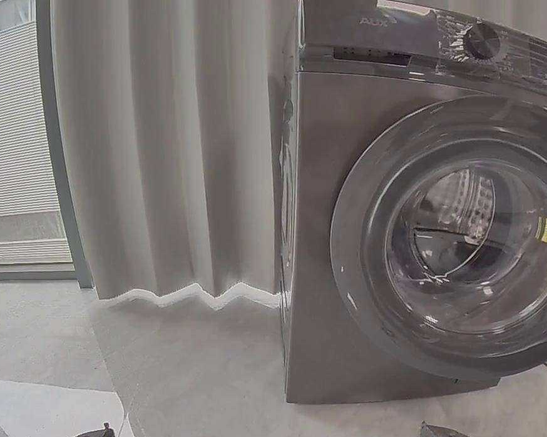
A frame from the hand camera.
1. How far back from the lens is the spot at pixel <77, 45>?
Roughly 86.6 centimeters from the viewpoint.
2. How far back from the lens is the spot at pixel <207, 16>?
Roughly 88.1 centimeters from the viewpoint.
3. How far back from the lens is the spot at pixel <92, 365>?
Roughly 81.5 centimeters from the viewpoint.
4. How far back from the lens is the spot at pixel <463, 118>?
Roughly 50.3 centimeters from the viewpoint.
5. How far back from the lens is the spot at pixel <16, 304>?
Roughly 110.1 centimeters from the viewpoint.
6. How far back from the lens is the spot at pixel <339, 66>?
Roughly 47.1 centimeters from the viewpoint.
